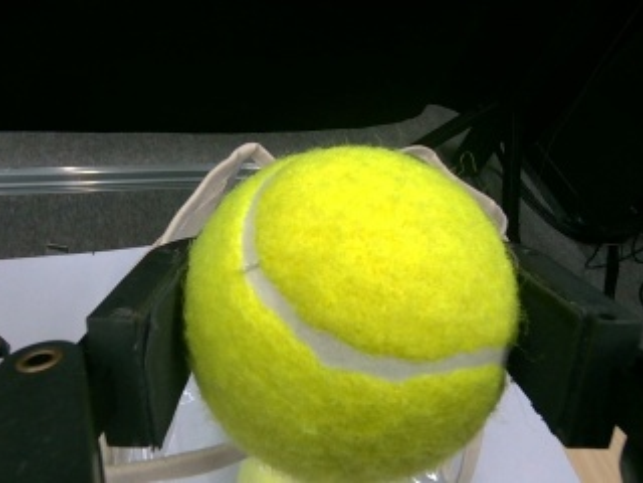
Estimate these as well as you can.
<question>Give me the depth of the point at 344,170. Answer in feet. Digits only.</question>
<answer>0.3</answer>
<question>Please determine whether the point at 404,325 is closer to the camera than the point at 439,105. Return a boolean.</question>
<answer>true</answer>
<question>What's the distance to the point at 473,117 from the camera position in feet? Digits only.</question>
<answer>4.6</answer>
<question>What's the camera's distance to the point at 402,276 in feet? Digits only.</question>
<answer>0.2</answer>
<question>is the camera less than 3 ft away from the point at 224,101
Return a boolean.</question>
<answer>false</answer>
